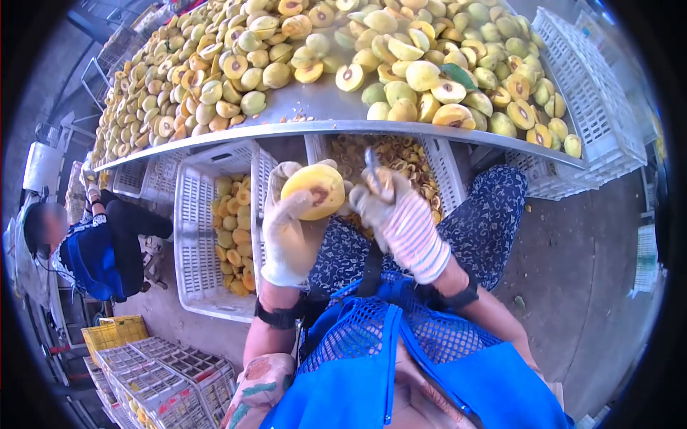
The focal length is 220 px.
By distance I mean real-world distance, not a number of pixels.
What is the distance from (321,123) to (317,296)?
28.4 cm

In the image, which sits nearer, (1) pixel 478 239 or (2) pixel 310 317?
(2) pixel 310 317

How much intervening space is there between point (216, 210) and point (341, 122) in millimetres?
645

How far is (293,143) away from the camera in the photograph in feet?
2.845

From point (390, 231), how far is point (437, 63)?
0.392 metres

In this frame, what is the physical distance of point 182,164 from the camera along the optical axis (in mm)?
627

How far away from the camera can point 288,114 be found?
437 mm

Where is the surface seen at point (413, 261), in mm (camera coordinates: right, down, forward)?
(80, 51, 216)

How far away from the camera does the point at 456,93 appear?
29.6cm

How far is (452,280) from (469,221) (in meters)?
0.194

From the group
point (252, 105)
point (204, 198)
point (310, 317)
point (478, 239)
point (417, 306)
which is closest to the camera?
point (417, 306)

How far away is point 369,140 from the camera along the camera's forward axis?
30.80 inches

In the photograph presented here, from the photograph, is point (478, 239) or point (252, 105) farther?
point (252, 105)

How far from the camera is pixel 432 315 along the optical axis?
0.699 ft

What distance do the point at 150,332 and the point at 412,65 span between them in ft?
5.932

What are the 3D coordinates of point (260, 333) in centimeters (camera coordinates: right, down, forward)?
(-10.6, 16.9, 25.9)

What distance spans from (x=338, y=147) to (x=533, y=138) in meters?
0.642

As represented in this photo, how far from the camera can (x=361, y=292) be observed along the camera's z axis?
1.147ft

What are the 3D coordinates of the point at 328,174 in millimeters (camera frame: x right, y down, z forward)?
(-9, -39, 225)

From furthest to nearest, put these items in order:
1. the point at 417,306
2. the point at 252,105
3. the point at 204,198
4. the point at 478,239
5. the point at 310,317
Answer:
the point at 204,198 > the point at 252,105 > the point at 478,239 > the point at 310,317 > the point at 417,306

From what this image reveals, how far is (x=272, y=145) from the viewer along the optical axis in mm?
905

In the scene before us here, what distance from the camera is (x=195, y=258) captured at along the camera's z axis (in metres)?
0.667
